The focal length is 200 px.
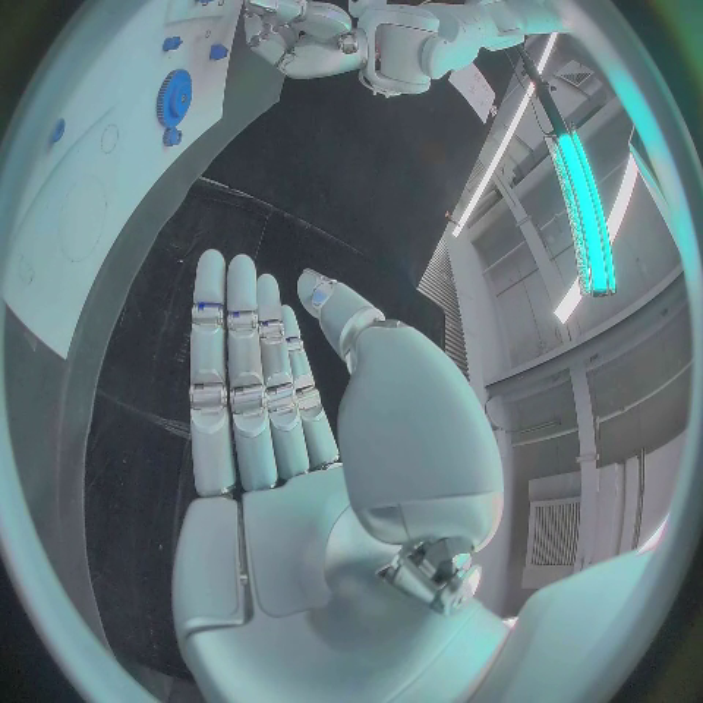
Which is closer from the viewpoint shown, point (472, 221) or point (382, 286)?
point (382, 286)

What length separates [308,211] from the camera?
86.7cm

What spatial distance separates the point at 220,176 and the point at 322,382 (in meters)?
0.922

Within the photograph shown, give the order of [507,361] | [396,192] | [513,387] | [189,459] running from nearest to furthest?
1. [189,459]
2. [396,192]
3. [513,387]
4. [507,361]

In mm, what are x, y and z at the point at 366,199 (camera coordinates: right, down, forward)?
(115, -598, 862)

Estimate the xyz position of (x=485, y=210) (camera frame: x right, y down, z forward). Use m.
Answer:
(2.259, -1.800, 2.356)

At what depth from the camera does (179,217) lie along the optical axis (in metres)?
0.624

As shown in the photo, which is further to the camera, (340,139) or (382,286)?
(382,286)

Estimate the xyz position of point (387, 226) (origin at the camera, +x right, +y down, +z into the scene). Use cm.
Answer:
(23.2, -53.1, 95.4)

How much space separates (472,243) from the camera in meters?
2.533

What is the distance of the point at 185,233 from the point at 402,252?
110.3 cm

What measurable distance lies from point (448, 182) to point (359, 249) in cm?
60.1

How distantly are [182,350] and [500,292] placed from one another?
338.7 centimetres

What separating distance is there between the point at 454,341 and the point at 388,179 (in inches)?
43.45

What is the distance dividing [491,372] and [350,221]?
1.826m

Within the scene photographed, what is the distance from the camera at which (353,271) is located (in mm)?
959

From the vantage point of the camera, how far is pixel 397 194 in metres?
0.858

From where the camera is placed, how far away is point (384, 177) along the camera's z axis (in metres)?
0.804

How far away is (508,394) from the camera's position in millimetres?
1518

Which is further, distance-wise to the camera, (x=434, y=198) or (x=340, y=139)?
(x=434, y=198)

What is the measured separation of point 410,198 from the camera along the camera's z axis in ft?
2.881

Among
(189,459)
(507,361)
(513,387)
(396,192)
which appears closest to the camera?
(189,459)

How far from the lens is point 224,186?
2.403 feet
